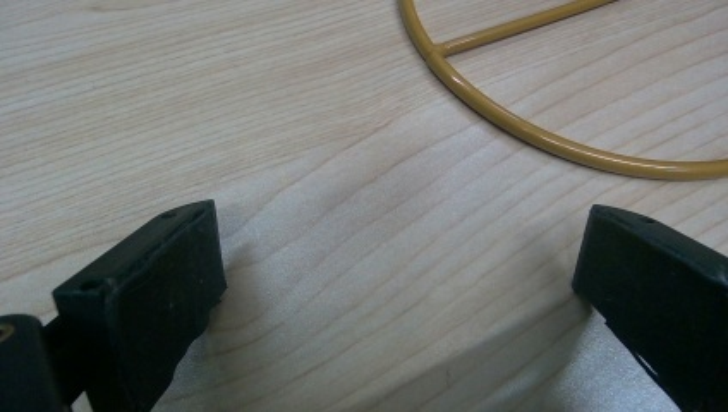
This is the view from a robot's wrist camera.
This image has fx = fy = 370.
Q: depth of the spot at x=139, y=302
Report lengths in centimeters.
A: I'd estimate 6 centimeters.
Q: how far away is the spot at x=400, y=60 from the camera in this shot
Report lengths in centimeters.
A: 14 centimeters from the camera.
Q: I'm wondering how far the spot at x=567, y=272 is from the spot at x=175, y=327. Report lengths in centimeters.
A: Around 10 centimeters, point to point.
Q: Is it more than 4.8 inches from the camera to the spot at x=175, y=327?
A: No
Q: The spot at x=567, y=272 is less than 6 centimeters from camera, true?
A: No
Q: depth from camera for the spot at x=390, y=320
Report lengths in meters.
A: Depth: 0.10 meters.
